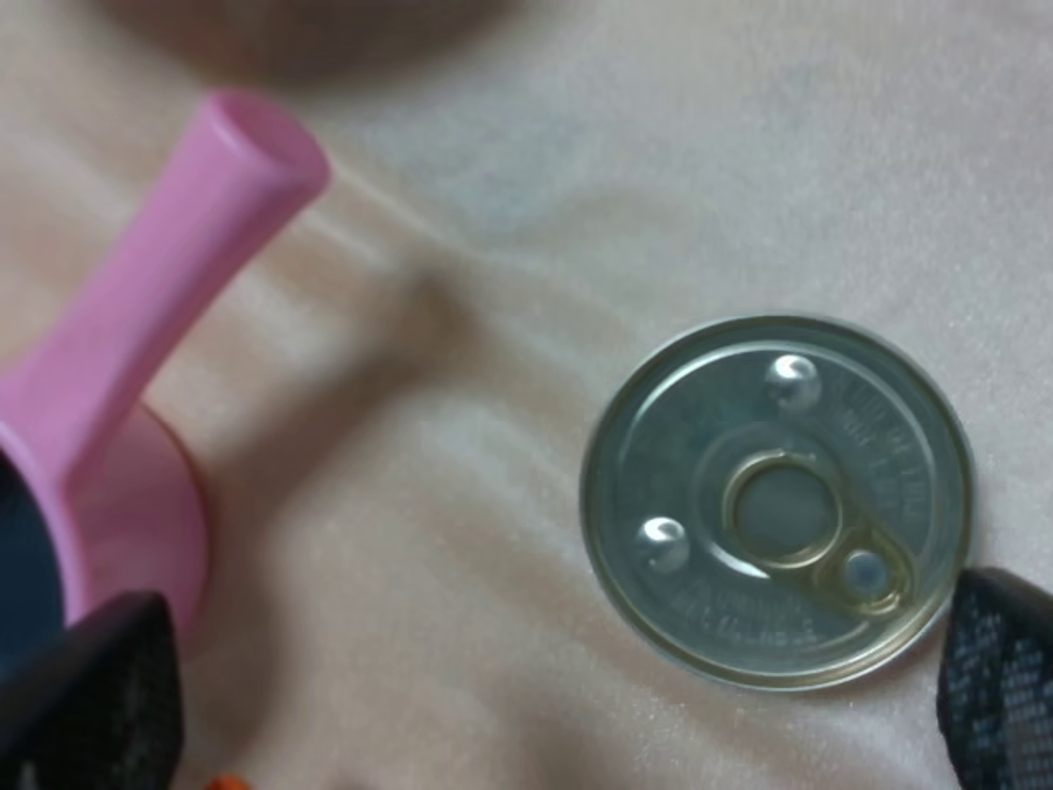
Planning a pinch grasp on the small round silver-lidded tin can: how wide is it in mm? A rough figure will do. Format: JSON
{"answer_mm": 63}
